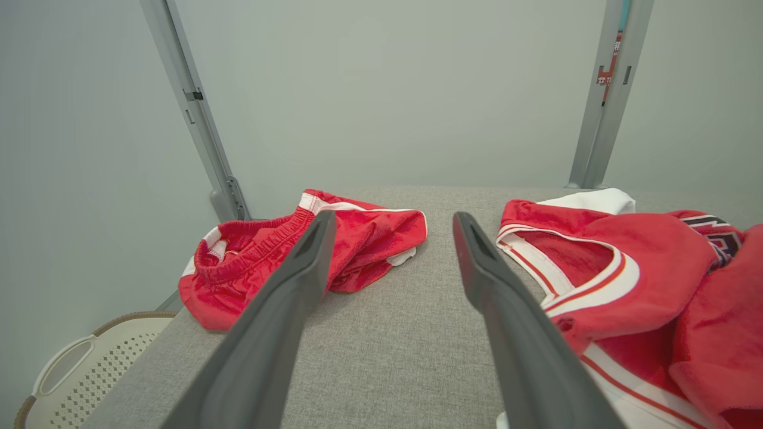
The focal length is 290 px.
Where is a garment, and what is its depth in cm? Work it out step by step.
Location: (242, 270)
Edges: (178, 286), (422, 213)
Size in the image = sqrt((422 - 178)^2 + (286 - 213)^2) = 255 px
Physical size: about 26.3 cm
Depth = focal length * physical size / size in the image = 290 * 26.3 / 255 = 29.9 cm
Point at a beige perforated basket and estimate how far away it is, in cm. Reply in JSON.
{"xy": [80, 373], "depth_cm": 48.8}
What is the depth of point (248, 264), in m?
0.28
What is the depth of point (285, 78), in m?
0.72
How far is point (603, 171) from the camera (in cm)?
66.1
